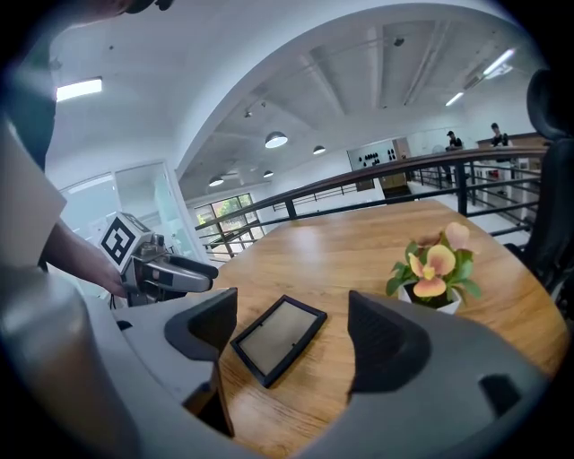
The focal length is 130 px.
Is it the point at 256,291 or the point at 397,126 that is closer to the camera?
the point at 256,291

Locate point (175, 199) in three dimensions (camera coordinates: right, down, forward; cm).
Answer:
(-196.3, -45.7, 192.6)

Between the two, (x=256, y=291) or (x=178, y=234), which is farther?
(x=178, y=234)

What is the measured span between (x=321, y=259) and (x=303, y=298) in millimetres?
154

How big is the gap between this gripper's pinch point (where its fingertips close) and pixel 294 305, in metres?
0.187

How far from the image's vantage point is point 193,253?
2242 mm

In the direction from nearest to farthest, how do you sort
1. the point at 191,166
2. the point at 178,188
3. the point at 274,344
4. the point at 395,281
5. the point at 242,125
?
the point at 395,281, the point at 274,344, the point at 178,188, the point at 242,125, the point at 191,166

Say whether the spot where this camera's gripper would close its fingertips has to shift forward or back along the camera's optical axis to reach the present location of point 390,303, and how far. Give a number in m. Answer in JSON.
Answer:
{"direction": "back", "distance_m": 0.053}

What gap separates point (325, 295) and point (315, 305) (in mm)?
32

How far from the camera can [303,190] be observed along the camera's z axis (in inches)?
39.90

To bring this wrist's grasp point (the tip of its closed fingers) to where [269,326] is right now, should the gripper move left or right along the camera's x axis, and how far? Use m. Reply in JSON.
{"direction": "left", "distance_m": 0.029}

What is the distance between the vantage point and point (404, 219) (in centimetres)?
45.0

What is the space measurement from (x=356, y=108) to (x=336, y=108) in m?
0.817

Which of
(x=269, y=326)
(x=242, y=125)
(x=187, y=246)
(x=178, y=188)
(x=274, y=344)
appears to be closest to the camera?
(x=274, y=344)

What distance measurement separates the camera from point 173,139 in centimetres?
177.3

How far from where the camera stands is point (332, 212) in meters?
0.930

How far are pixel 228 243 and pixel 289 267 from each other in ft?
6.316

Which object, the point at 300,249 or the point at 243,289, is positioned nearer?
the point at 243,289

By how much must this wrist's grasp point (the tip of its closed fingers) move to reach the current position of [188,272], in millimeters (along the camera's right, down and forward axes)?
(-141, 17, 62)

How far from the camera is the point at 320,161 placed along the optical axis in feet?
17.742

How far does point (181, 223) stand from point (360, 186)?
5.831 m

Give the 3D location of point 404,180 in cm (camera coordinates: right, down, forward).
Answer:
(446.8, -173.9, 412.0)

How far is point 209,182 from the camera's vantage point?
4256 millimetres

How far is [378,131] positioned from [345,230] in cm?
584.1

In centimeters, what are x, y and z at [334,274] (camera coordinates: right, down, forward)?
(11.4, 12.3, 31.9)

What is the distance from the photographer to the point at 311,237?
1.972ft

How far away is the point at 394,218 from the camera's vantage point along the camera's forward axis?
0.492 m
